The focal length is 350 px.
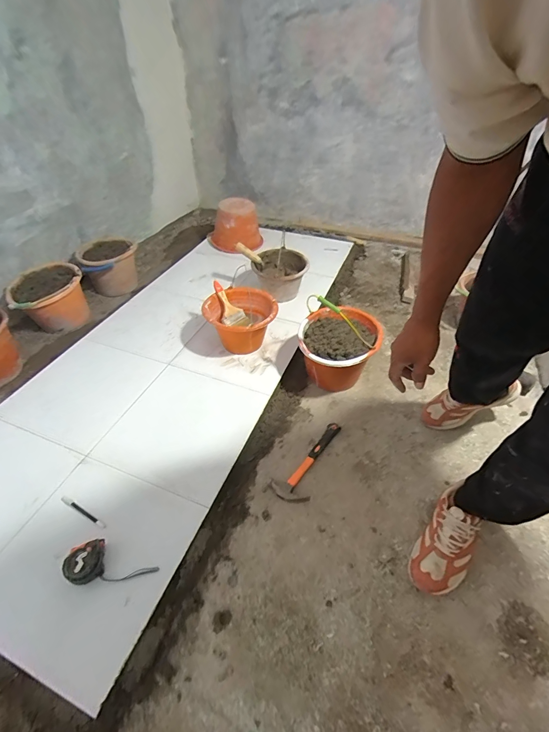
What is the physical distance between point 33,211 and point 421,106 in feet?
6.118

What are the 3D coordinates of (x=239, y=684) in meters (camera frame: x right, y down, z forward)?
(-0.068, 0.615, 0.666)

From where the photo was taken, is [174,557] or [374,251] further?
[374,251]

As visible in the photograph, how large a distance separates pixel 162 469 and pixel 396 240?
5.961ft

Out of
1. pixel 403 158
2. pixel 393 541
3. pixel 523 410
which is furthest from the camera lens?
pixel 403 158

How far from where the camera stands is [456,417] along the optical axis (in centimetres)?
103.0

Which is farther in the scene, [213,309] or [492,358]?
[213,309]

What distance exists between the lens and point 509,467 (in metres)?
0.616

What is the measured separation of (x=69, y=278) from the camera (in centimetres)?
144.2

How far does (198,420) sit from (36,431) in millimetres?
510

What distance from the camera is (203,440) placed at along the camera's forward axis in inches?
40.60

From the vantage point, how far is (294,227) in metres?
2.212

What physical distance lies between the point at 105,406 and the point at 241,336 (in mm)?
522

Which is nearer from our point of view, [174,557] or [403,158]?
[174,557]

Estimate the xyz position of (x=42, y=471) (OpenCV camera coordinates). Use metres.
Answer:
(-0.678, 0.310, 1.010)

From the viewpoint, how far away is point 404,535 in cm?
84.8

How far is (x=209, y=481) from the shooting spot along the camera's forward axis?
0.928 m

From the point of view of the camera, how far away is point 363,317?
1221mm

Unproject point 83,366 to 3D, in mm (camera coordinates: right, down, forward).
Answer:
(-692, 1, 1248)

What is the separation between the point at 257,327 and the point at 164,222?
1.526 metres

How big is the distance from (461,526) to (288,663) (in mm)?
456

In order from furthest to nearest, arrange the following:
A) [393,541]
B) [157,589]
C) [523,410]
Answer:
[523,410] → [393,541] → [157,589]

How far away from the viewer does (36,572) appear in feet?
2.525
